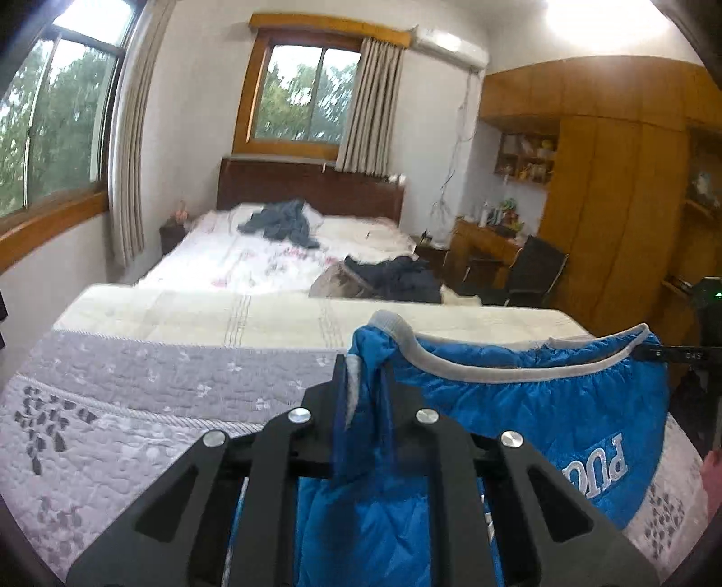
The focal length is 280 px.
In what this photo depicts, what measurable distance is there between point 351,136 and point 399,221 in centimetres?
97.4

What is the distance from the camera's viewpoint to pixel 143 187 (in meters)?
1.543

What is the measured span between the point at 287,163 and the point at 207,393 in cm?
248.6

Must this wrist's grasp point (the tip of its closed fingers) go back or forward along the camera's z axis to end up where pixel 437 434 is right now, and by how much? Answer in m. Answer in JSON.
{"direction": "back", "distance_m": 0.064}

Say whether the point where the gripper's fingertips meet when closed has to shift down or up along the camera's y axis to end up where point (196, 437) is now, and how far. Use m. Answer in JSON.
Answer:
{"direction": "down", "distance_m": 0.125}

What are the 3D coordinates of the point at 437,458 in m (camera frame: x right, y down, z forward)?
(0.018, 0.040, 0.058)

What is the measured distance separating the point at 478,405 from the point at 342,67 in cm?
305.6

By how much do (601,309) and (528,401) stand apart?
167.4 centimetres

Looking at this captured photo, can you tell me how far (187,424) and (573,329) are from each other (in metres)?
0.947

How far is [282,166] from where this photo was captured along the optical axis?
2.315 metres

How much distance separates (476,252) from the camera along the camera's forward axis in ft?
8.376

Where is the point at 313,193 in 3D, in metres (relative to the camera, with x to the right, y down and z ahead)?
(-0.467, -0.959, 2.439)

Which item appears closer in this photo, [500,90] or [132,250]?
[132,250]

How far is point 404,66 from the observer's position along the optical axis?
6.681 feet

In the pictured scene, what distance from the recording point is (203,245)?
153.3cm

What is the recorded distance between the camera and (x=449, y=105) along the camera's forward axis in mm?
2339

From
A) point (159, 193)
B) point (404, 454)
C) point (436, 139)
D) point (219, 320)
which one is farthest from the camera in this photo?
point (436, 139)

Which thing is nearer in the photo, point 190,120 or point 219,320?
point 219,320

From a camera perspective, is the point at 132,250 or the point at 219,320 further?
the point at 132,250

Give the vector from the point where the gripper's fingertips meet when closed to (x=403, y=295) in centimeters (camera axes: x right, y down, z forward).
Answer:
(10.7, -3.6, 60.3)

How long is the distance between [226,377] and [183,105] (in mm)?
2842

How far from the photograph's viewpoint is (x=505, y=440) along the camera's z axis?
0.065 metres

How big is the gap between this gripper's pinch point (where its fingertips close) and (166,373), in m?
0.335

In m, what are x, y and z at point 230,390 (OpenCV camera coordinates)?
(-0.175, 0.124, 0.319)

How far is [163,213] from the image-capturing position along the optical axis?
2.040m

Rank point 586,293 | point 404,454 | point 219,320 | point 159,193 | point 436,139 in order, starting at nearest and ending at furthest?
1. point 404,454
2. point 219,320
3. point 586,293
4. point 159,193
5. point 436,139

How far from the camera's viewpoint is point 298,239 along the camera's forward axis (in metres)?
1.829
